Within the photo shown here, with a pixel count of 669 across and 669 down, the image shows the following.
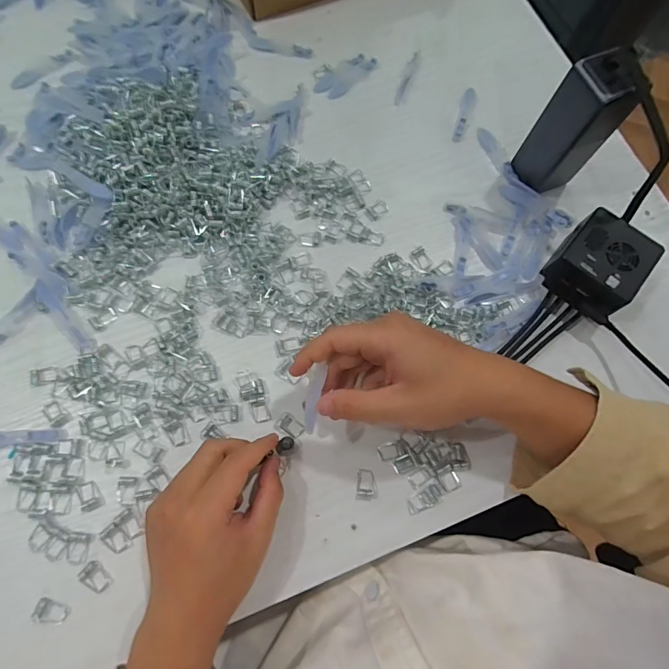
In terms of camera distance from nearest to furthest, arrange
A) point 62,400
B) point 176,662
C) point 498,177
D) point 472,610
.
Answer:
point 176,662 < point 472,610 < point 62,400 < point 498,177

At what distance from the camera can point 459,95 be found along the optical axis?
49.6 centimetres

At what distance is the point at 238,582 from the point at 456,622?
168 mm

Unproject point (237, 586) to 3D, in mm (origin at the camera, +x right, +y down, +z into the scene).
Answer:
(-69, 179, 297)

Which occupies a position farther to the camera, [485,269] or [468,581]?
[485,269]

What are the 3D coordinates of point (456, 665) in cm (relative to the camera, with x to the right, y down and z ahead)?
(8.6, 23.2, 29.4)

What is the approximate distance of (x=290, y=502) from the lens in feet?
1.179

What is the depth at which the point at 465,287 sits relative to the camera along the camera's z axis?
417 mm

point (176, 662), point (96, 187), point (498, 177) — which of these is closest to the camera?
point (176, 662)

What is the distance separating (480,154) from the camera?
1.556 feet

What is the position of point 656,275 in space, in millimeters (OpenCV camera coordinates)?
(326, -60, 424)

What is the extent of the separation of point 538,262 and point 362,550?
0.329 metres

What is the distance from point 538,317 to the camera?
1.350ft

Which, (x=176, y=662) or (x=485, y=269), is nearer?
(x=176, y=662)

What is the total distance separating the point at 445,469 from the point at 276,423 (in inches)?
6.06

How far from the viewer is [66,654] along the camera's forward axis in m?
0.316

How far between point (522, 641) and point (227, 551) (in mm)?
216

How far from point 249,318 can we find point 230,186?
0.446 feet

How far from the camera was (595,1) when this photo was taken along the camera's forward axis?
1.256 metres

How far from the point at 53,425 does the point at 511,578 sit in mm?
402

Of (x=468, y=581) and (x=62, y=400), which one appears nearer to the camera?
(x=468, y=581)

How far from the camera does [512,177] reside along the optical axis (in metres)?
0.459

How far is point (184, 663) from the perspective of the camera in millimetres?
280
